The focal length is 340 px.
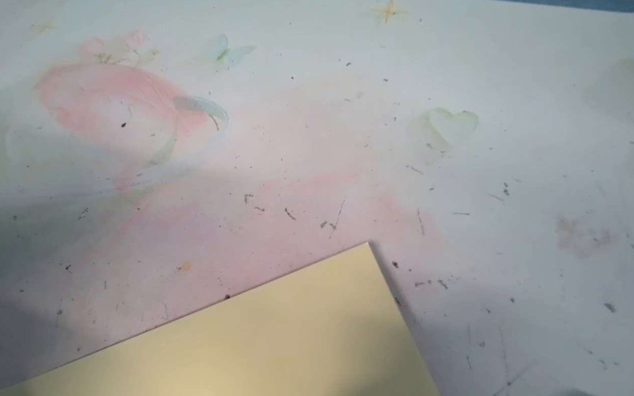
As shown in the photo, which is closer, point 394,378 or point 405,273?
point 394,378

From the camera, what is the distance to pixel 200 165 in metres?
0.239

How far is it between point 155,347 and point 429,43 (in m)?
0.289

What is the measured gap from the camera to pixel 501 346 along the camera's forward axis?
0.162 metres

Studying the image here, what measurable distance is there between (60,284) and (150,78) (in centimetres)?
17.2

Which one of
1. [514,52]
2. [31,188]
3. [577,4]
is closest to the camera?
[31,188]

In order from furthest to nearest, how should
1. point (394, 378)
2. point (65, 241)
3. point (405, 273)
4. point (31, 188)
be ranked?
point (31, 188) → point (65, 241) → point (405, 273) → point (394, 378)

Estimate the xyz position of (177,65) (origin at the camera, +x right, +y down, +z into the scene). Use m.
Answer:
(-0.118, -0.103, 0.302)

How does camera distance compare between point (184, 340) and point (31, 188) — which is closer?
point (184, 340)

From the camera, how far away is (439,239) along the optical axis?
0.645 ft

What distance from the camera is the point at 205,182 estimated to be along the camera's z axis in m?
0.230

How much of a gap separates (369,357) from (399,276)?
1.75 inches

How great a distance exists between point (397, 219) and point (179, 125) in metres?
0.173

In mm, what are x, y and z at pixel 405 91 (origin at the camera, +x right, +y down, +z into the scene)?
(66, -72, 266)

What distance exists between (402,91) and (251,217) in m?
0.146

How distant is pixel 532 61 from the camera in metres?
0.276

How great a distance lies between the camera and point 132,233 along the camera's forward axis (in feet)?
0.694

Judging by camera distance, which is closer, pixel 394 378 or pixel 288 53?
pixel 394 378

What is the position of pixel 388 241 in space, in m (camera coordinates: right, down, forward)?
(0.042, 0.025, 0.198)

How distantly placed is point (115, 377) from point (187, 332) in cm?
4.0

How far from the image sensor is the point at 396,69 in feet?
0.920

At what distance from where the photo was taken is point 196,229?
210mm

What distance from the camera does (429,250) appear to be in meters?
0.193
